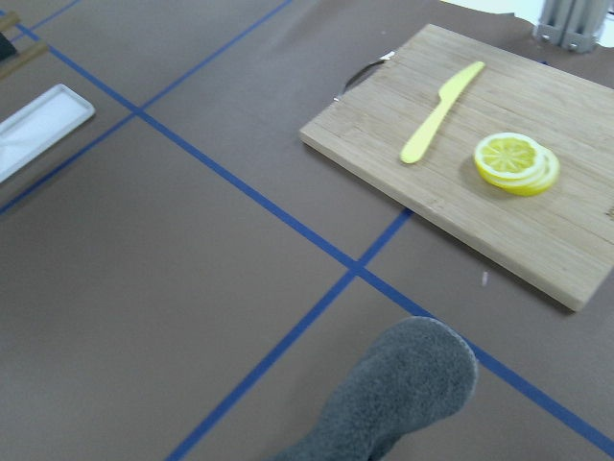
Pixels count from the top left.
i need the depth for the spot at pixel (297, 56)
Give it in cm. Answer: About 61.5 centimetres.
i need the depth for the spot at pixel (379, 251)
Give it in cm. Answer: About 41.8 centimetres.
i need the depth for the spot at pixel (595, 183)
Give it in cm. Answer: About 39.9 centimetres.
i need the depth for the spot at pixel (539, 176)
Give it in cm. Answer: About 39.5 centimetres.
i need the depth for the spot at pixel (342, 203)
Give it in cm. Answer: About 45.8 centimetres.
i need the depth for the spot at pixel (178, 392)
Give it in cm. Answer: About 37.8 centimetres.
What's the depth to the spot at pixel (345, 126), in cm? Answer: The depth is 49.9 centimetres.
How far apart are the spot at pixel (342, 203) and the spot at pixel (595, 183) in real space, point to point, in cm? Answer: I'd say 23.2 centimetres.
